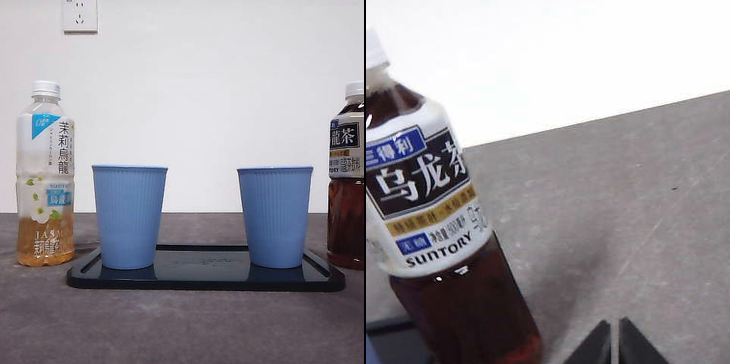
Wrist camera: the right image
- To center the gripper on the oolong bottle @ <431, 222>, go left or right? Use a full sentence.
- To grasp the oolong bottle @ <431, 222>, the jaws have to slide left.
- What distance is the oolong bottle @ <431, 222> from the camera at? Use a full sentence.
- The camera's distance to the oolong bottle @ <431, 222> comes out to 20 centimeters.
